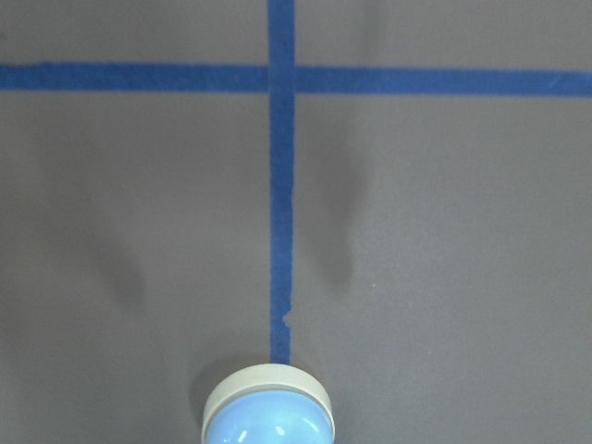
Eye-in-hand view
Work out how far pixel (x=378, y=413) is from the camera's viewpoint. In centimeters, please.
22.3 cm
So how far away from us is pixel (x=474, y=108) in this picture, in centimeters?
17.2 cm
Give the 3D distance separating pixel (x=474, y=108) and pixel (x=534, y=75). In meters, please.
0.026 m
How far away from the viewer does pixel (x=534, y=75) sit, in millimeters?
169 mm
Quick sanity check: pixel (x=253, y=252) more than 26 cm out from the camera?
nope
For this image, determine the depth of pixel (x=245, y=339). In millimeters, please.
202 mm
